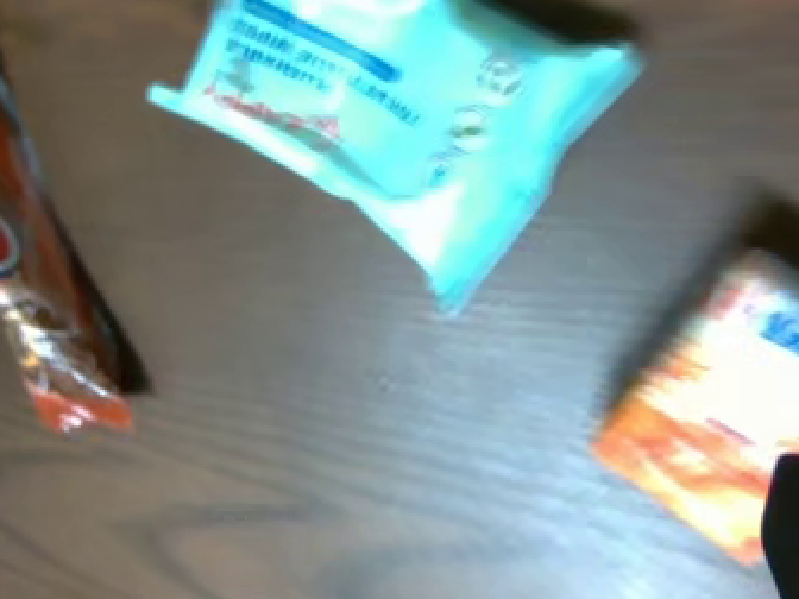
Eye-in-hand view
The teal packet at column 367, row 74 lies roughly 15.1 centimetres from the fingertips.
